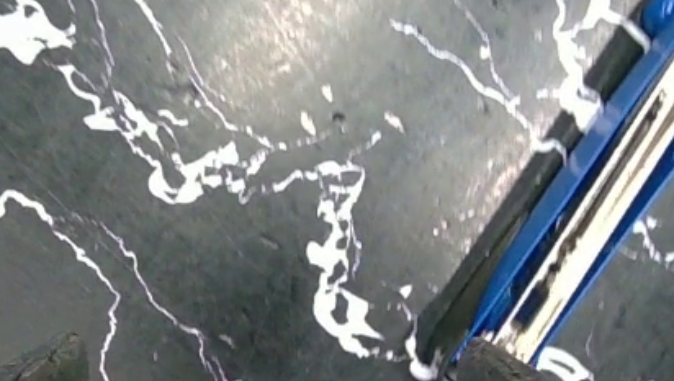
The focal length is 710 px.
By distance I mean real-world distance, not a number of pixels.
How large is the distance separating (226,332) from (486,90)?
0.118 meters

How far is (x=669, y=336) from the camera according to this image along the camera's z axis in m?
0.251

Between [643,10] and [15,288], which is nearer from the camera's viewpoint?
[15,288]

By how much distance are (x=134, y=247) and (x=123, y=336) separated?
30mm

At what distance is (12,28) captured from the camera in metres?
0.226

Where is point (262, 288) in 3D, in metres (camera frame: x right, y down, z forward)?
(-0.025, 0.033, 0.236)

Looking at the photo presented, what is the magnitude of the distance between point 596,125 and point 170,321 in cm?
15.7

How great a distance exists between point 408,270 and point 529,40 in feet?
0.281

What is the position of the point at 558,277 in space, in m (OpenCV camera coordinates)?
(0.072, 0.029, 0.236)

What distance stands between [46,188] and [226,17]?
0.267 feet

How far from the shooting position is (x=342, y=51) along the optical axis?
23.8 centimetres

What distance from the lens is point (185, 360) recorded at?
233mm

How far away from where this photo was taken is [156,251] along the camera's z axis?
232 millimetres

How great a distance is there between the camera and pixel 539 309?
0.237 metres

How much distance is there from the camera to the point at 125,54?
0.230m

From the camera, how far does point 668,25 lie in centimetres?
24.2

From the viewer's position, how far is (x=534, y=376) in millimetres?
117

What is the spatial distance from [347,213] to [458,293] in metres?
0.047

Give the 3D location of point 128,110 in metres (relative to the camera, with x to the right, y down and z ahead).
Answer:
(-0.068, -0.026, 0.231)
